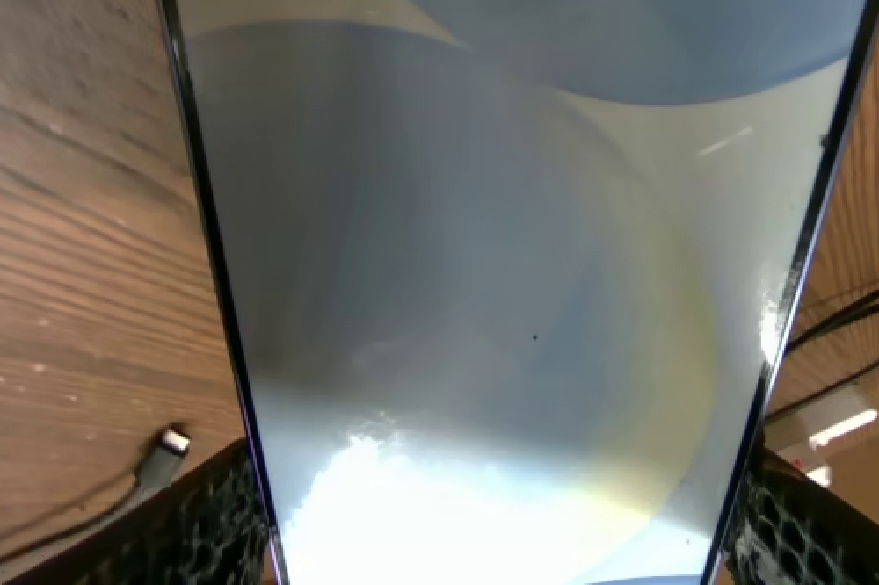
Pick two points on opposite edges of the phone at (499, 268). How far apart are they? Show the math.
Actual span ≈ 7.6 cm
Edge pixels: (215, 268), (807, 268)
Span in the image = 807 - 215 = 592 px
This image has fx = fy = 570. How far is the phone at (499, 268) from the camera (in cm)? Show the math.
Depth = focal length · actual span / span in the image = 570 · 7.6 / 592 = 7.3 cm
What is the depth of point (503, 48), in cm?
6.3
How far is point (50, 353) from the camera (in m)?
0.15
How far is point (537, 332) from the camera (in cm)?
7.7
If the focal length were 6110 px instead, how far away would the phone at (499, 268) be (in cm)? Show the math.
Depth = focal length · actual span / span in the image = 6110 · 7.6 / 592 = 78.4 cm
